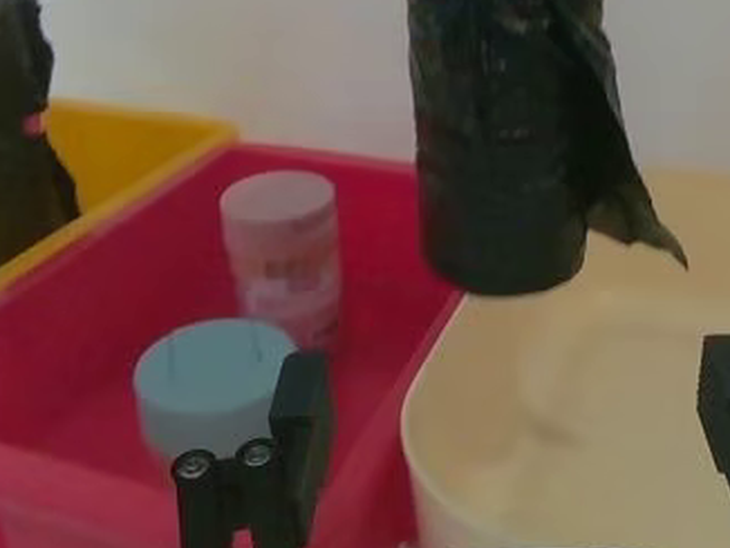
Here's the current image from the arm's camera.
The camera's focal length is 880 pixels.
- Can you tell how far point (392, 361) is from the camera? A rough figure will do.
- I'd say 16 in.
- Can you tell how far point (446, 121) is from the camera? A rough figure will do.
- I'd say 8 in.
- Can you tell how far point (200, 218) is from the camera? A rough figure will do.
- I'd say 18 in.
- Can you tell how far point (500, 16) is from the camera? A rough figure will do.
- I'd say 7 in.
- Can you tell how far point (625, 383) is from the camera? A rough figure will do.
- I'd say 16 in.
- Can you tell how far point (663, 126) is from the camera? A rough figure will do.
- I'd say 19 in.
